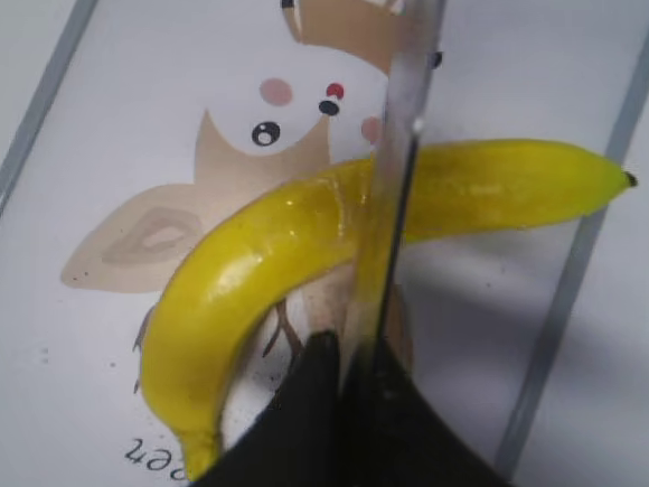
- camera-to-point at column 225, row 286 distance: 17.3 centimetres
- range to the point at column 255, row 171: 20.7 centimetres
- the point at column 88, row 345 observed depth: 21.0 centimetres
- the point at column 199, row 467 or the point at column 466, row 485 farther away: The point at column 199, row 467
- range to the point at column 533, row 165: 17.6 centimetres
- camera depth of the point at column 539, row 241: 20.2 centimetres
